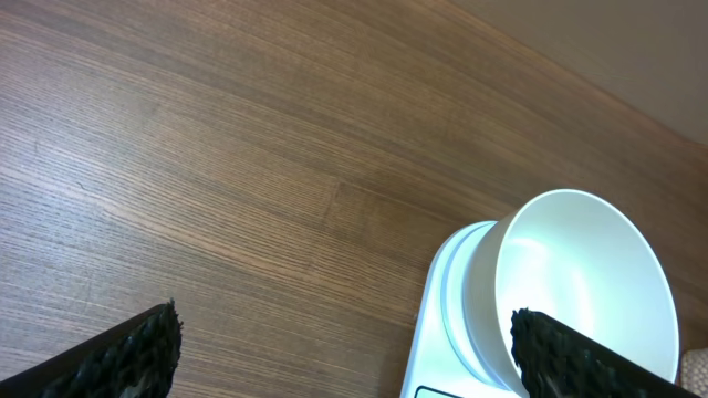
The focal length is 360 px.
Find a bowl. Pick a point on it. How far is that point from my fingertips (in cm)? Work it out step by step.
Where the fingertips would meet: at (350, 327), depth ≈ 9.5 cm
Bowl: at (581, 289), depth ≈ 32.3 cm
Forward = object depth − fingertip depth = 32.3 − 9.5 = 22.8 cm
Right of the fingertips ≈ 20.7 cm
Down from the fingertips ≈ 4.7 cm
Total distance = √(forward² + right² + down²) = √(22.8² + 20.7² + 4.7²) = 31.2 cm
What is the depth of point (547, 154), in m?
0.426
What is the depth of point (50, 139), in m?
0.262
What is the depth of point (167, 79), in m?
0.303
